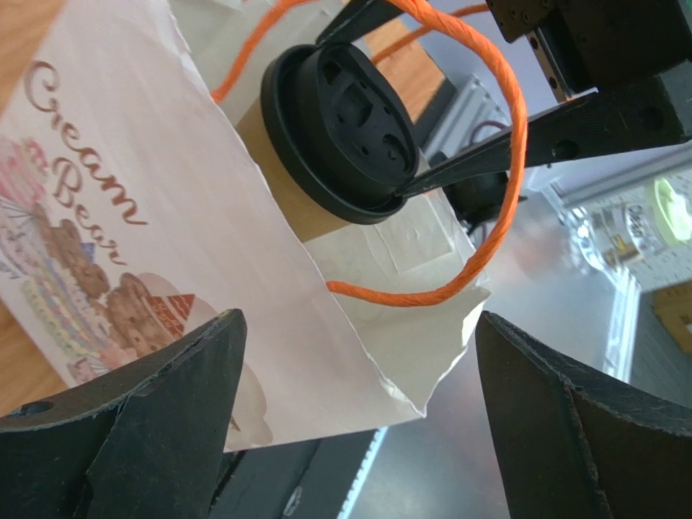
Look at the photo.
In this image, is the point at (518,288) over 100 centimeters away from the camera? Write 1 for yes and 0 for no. 0
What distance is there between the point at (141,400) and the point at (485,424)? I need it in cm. ~59.3 centimeters.
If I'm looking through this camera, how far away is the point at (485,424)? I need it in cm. ~59.9 centimeters.
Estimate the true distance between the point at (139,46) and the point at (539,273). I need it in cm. ~72.6 centimeters.
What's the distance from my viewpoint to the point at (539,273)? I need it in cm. ~76.4 centimeters.
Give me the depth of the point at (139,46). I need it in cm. ~16.1 centimeters.
